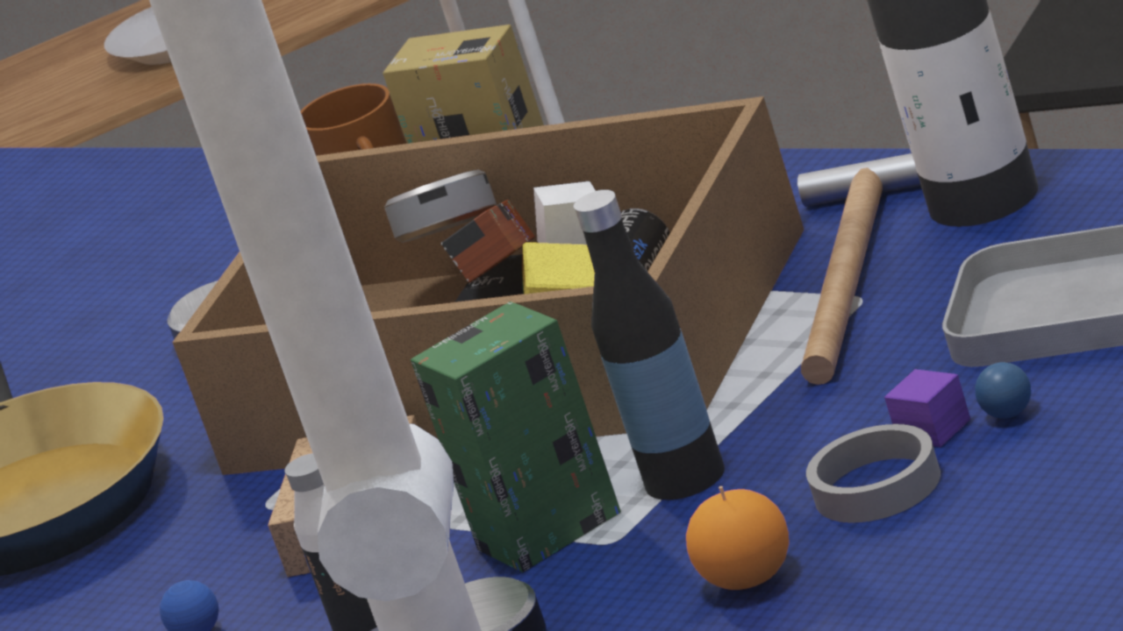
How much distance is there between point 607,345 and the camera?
10.527 ft

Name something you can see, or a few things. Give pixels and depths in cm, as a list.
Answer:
- ball [189, 607]: 325.8 cm
- box [488, 240]: 340.7 cm

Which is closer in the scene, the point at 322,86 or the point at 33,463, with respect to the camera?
the point at 33,463

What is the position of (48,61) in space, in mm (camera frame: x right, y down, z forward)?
(-541, -268, 4783)

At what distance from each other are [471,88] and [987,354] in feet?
1.88

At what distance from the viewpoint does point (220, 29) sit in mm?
2785

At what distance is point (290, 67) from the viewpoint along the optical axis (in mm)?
6760

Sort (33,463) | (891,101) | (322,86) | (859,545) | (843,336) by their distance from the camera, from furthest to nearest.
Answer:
(322,86), (891,101), (33,463), (843,336), (859,545)

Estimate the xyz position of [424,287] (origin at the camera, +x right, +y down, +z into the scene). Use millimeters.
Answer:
(-112, -23, 3696)

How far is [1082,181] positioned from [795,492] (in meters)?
0.45

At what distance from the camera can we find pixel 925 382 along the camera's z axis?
3.22m

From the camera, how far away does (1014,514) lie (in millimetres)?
3094

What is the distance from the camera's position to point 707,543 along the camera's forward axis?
3.08 meters

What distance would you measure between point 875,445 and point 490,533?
0.28 meters

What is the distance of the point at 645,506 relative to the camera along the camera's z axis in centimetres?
326.0

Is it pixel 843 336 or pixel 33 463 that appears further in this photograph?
pixel 33 463

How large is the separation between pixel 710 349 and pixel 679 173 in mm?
244

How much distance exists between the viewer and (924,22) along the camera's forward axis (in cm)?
342.9
